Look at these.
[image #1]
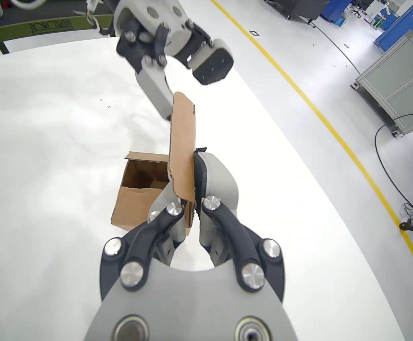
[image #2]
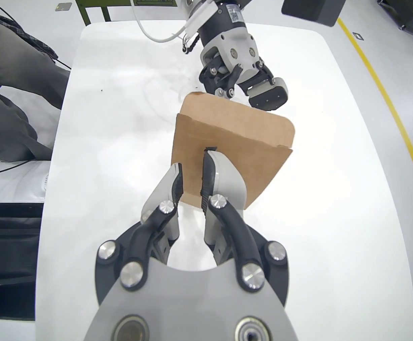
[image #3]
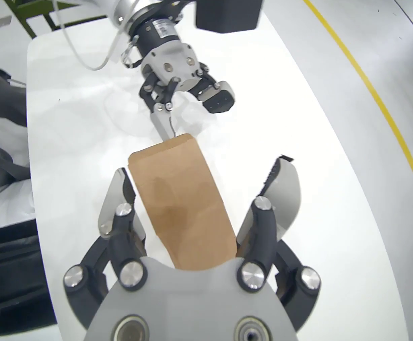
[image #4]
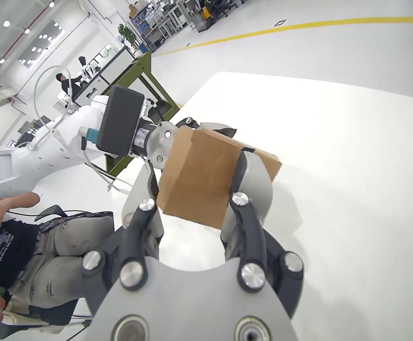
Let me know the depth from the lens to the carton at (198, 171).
13.5 cm

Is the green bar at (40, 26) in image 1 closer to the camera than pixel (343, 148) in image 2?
No

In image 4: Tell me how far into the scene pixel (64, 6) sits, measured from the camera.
378.8 cm

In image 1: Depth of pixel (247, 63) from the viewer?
167.7 cm

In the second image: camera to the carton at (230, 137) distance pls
11.0 cm

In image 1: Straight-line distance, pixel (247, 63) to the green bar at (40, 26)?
168.2 cm

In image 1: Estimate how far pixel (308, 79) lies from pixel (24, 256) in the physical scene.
259.0 cm

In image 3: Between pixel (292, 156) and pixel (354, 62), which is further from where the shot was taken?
Pixel (354, 62)

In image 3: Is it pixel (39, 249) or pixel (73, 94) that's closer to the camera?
Pixel (73, 94)

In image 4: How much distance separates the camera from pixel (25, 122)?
430.5 cm

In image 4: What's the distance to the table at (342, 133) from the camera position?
24.3 cm

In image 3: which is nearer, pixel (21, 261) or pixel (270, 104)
Pixel (270, 104)

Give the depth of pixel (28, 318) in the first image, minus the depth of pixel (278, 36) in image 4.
-159.1 cm

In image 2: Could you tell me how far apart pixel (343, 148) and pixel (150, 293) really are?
38.4 cm

